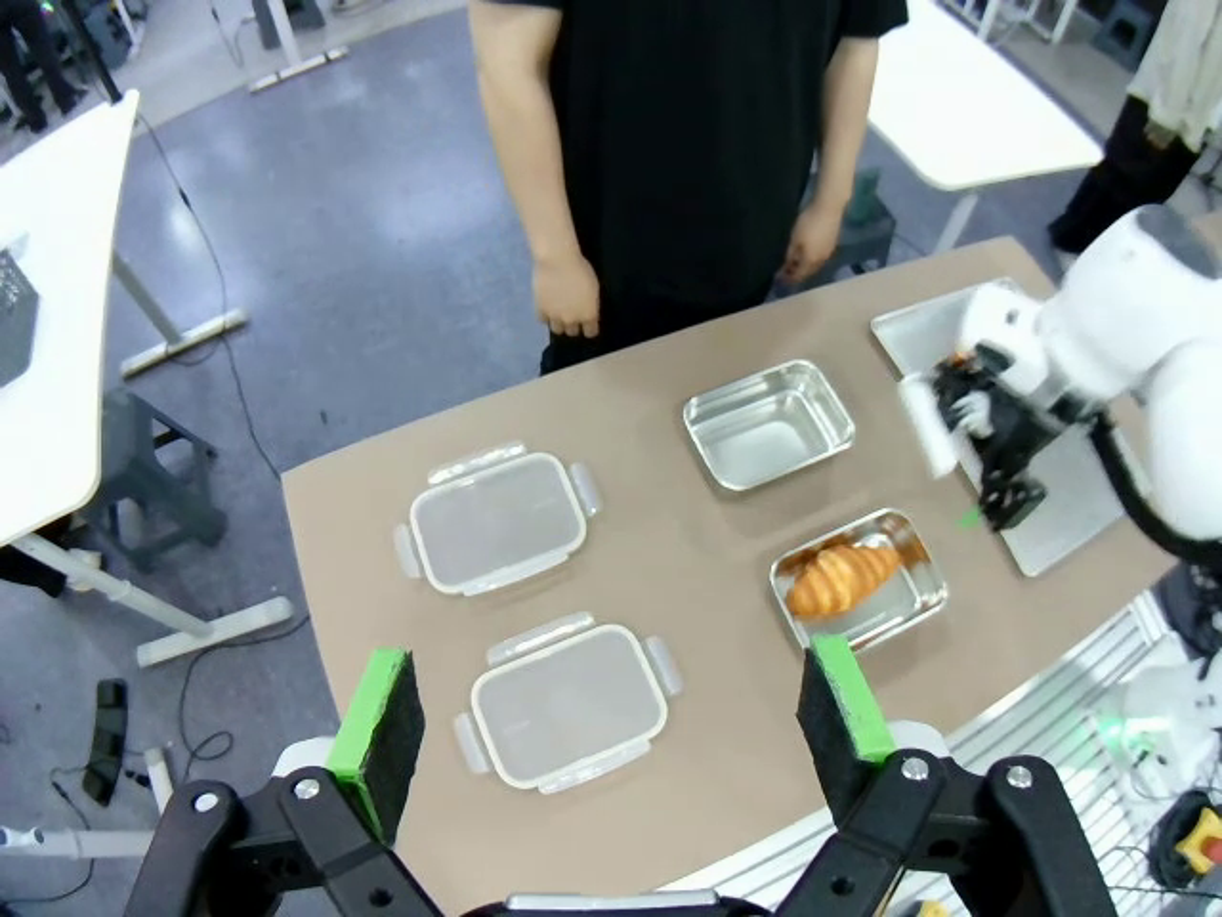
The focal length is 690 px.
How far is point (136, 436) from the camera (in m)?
1.401
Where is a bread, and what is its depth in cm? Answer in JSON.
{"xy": [842, 574], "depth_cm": 70.6}
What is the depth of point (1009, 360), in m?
0.438
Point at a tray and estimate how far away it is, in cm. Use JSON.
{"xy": [913, 593], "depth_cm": 73.8}
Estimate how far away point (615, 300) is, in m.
0.897
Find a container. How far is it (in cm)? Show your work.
Pixel: (499, 516)
Edge pixels: (398, 551), (594, 485)
Size in the image = √((594 - 398)² + (551 - 485)²) = 207 px
Real size ≈ 23.7 cm
Depth = focal length · real size / size in the image = 690 · 23.7 / 207 = 79.0 cm
